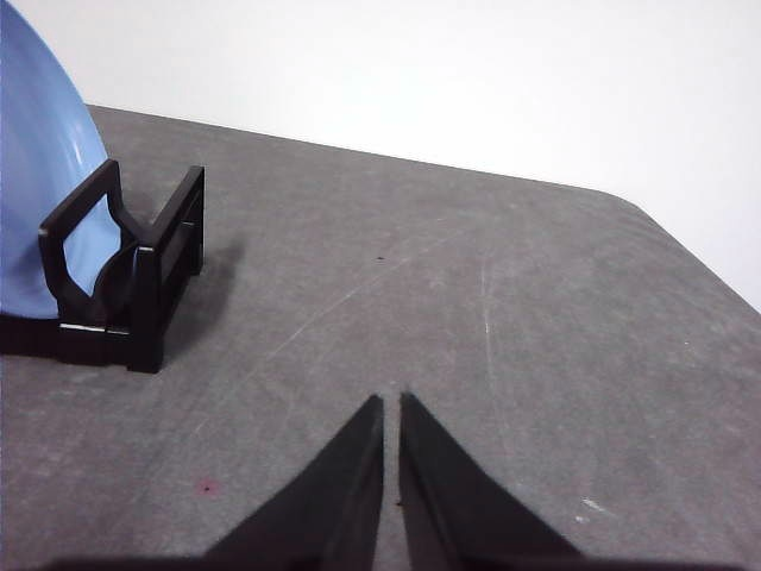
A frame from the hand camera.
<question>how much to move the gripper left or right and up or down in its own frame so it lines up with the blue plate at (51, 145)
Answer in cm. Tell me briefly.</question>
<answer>The gripper should go 22.0 centimeters left and 2.9 centimeters up.</answer>
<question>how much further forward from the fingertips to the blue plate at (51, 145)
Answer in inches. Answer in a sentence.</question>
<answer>Depth-wise, along the approach, the blue plate at (51, 145) lies in front of the fingers by 10.0 inches.</answer>
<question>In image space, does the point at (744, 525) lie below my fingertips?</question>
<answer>Yes.</answer>
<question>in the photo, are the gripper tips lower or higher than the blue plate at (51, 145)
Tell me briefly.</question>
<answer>The gripper tips are lower in the photo.</answer>
